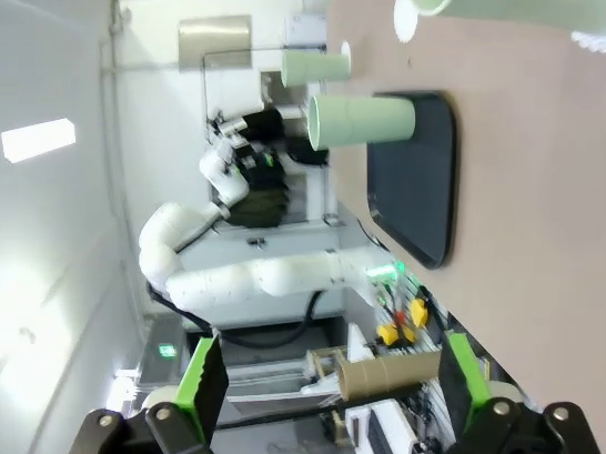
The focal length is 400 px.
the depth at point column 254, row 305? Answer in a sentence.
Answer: Point column 254, row 305 is at a depth of 460.4 centimetres.
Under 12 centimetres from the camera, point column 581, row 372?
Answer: no
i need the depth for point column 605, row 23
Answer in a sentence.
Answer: The distance between the lens and point column 605, row 23 is 20.8 centimetres.
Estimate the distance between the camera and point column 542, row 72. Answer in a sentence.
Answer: The distance from the camera to point column 542, row 72 comes out to 31.4 centimetres.
